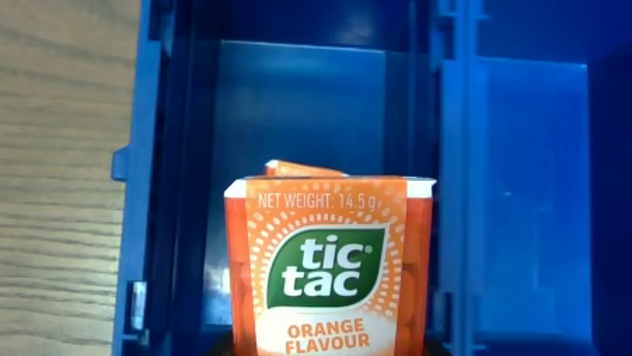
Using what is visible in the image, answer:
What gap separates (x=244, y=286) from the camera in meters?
0.08

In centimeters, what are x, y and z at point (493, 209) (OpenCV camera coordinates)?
(8.5, 1.5, 21.5)

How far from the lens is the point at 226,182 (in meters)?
0.21

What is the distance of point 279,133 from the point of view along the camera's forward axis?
213 millimetres

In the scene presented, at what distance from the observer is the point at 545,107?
8.79 inches

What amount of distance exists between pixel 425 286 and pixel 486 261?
0.468 ft

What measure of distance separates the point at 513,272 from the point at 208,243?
5.59 inches

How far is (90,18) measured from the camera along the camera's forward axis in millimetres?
220

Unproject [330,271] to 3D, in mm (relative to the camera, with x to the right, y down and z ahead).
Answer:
(2, 16, 80)

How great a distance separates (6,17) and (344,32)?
0.526 feet

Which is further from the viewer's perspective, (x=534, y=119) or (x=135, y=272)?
(x=534, y=119)

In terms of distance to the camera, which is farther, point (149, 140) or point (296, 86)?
point (296, 86)

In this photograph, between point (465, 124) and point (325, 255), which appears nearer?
point (325, 255)

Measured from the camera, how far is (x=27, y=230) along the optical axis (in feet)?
0.67

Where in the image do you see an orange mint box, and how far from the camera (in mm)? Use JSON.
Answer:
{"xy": [330, 309], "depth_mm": 79}

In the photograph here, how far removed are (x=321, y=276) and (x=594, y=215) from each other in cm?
18.7

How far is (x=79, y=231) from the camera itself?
0.20 m

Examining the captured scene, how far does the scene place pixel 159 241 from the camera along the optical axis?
13.7cm
